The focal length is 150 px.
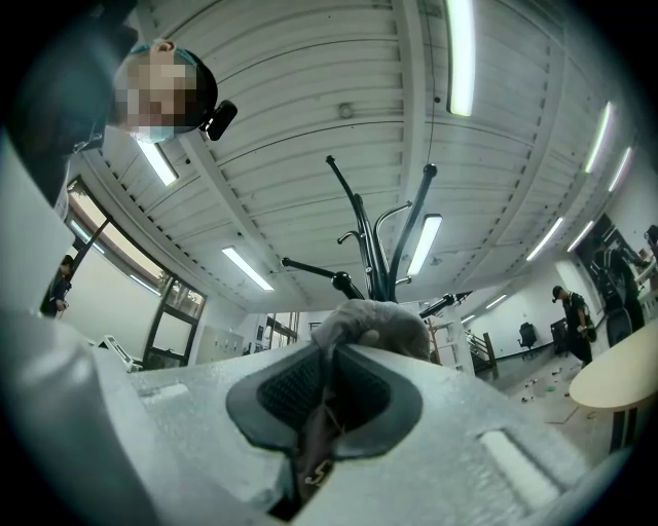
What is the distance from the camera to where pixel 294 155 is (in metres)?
1.283

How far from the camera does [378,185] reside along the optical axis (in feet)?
5.064

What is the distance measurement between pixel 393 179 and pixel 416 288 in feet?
9.485

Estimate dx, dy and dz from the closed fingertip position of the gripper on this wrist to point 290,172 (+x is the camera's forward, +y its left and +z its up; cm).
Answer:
(130.7, 40.7, 100.1)

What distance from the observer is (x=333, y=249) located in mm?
2368

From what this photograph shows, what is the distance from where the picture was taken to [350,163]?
1.360 meters

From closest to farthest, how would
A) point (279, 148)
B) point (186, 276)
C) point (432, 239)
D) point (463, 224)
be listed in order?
point (279, 148) → point (432, 239) → point (463, 224) → point (186, 276)

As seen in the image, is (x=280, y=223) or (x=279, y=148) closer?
(x=279, y=148)

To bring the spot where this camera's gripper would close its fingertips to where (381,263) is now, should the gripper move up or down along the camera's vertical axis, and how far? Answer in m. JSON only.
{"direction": "up", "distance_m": 0.056}

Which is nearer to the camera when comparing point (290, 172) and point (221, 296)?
point (290, 172)

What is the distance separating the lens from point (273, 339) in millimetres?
4692

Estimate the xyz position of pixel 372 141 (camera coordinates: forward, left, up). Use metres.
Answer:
(1.177, -0.382, 1.139)

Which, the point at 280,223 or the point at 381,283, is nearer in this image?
the point at 381,283

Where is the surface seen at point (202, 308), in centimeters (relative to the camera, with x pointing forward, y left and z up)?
(295.6, 303.3, -102.8)

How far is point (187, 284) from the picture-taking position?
2.701 m

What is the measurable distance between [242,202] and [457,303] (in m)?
7.201

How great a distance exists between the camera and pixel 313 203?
1736 mm

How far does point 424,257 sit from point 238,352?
4137 millimetres

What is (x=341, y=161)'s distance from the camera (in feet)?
4.421

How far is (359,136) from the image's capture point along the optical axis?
3.760 ft

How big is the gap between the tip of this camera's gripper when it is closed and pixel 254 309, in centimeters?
455.3

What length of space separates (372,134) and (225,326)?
15.011 ft

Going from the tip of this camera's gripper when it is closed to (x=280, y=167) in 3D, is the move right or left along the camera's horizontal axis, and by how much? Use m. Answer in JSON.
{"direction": "left", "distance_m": 0.505}

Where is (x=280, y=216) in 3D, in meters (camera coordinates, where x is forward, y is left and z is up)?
(1.853, 0.642, 0.616)

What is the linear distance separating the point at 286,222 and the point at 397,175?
1.436m

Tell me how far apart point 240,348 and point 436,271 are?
15.479ft

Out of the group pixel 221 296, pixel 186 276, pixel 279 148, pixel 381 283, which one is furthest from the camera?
pixel 221 296
